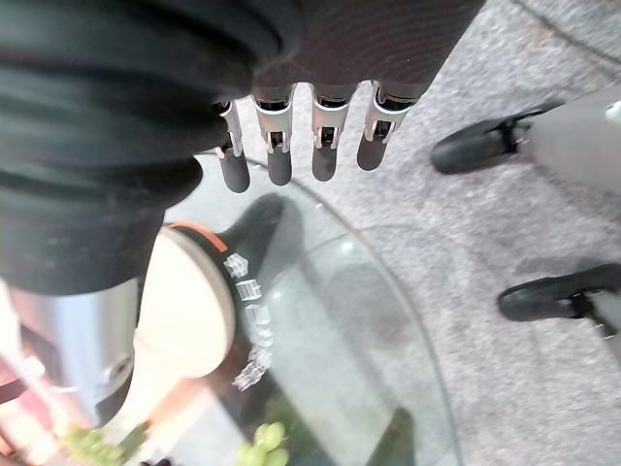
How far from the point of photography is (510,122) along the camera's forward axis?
0.466 meters

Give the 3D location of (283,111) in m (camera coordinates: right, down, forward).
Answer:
(-0.004, -0.053, 0.118)

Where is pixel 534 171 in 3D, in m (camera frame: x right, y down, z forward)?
(0.396, -0.132, 0.518)

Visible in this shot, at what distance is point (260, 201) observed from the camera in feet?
1.007

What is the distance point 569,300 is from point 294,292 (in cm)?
48.1

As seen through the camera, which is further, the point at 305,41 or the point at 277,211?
the point at 277,211

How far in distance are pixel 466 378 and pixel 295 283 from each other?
1.854 feet

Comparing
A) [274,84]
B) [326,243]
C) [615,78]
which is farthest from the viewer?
[615,78]

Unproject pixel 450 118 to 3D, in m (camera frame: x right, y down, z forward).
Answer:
(0.269, -0.228, 0.540)

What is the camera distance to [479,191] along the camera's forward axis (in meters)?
0.557

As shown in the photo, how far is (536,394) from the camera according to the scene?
62.8 centimetres

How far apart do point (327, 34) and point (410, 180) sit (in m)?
0.581

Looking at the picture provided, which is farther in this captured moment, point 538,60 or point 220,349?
point 538,60

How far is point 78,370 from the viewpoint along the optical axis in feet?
0.202

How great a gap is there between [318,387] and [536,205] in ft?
1.586

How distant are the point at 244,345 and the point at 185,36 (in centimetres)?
35.7

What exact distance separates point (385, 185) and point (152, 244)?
0.606m

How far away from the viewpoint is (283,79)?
0.274 ft

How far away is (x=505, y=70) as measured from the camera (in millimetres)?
491

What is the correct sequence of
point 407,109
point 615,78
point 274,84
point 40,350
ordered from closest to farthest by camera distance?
1. point 40,350
2. point 274,84
3. point 407,109
4. point 615,78

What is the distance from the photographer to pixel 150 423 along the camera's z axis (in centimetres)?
53.6

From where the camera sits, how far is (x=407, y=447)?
341mm

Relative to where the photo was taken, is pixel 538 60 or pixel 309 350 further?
pixel 538 60
